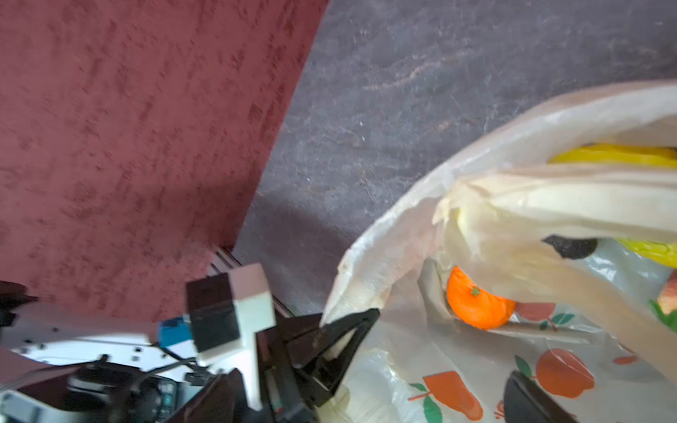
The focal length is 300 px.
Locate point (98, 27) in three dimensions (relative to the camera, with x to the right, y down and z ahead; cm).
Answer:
(-37.4, -27.0, 51.1)

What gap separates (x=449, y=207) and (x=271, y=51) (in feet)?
2.197

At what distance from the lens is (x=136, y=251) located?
63.7 centimetres

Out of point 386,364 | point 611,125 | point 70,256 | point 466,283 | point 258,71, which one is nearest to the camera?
point 611,125

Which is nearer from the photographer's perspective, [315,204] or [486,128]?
[486,128]

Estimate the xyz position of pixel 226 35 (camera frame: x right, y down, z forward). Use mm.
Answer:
(-222, -330, 632)

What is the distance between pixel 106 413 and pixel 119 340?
194 millimetres

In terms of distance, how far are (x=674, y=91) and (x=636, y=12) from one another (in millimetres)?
328

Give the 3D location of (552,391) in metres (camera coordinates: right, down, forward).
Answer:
(0.200, 0.158, 0.254)

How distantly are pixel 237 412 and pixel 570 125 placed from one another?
0.249m

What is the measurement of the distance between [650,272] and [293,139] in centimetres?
58.7

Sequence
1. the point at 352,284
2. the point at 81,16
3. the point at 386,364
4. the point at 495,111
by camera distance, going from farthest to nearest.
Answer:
the point at 81,16
the point at 495,111
the point at 386,364
the point at 352,284

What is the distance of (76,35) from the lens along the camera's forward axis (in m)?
0.498

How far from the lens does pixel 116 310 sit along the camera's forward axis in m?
0.646

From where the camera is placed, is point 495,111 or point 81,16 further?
point 81,16

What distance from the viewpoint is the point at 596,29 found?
317 millimetres

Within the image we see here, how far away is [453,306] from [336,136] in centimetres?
36.5

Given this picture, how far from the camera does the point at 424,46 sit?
47.6cm

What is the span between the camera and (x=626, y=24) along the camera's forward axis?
30.0cm

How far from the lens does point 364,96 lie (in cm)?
53.9

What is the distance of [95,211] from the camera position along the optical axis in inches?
22.65

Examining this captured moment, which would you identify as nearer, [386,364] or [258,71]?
[386,364]

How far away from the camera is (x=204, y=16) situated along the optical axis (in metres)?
0.599
